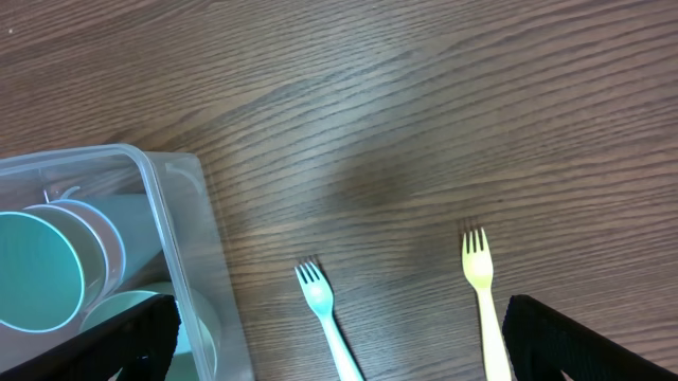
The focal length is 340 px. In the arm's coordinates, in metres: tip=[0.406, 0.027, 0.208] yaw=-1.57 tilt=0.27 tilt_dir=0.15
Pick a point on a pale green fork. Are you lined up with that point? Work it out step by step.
Pale green fork: at (477, 258)
Spot straight below the gripper: (347, 190)
Offset right in the image: about 0.115 m
Offset up in the image: about -0.058 m
Image right, in the arm's axes = (cos(yaw), sin(yaw)) = (cos(-1.57), sin(-1.57)) = (0.001, -1.000)
Image up, in the arm's axes = (-sin(yaw), cos(yaw)) = (1.000, 0.001)
Move = offset right * image right + offset up * image up = 0.115 * (0.001, -1.000) + (-0.058) * (1.000, 0.001) = (-0.058, -0.115) m
Goal = tip + move = (0.406, 0.027) + (-0.058, -0.115) = (0.348, -0.088) m
Distance to move = sqrt((-0.058)^2 + (-0.115)^2) = 0.129 m
Lined up (within 0.02 m)? 0.129 >= 0.02, so no
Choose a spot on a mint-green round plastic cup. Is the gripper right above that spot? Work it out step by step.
Mint-green round plastic cup: at (40, 268)
Spot straight below the gripper: (347, 190)
Offset right in the image: about -0.188 m
Offset up in the image: about -0.033 m
Image right, in the arm's axes = (cos(yaw), sin(yaw)) = (cos(-1.57), sin(-1.57)) = (0.001, -1.000)
Image up, in the arm's axes = (-sin(yaw), cos(yaw)) = (1.000, 0.001)
Move = offset right * image right + offset up * image up = -0.188 * (0.001, -1.000) + (-0.033) * (1.000, 0.001) = (-0.033, 0.188) m
Goal = tip + move = (0.406, 0.027) + (-0.033, 0.188) = (0.373, 0.215) m
Distance to move = sqrt((-0.033)^2 + 0.188^2) = 0.191 m
Lined up (within 0.02 m)? 0.191 >= 0.02, so no
